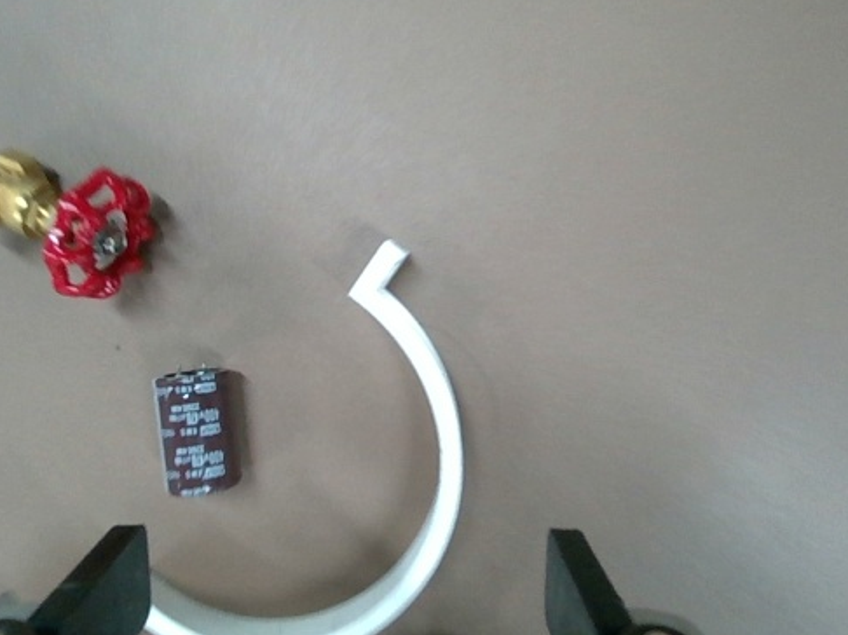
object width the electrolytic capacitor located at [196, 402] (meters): 0.027
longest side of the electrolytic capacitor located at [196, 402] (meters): 0.048
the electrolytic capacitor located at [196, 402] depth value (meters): 0.261
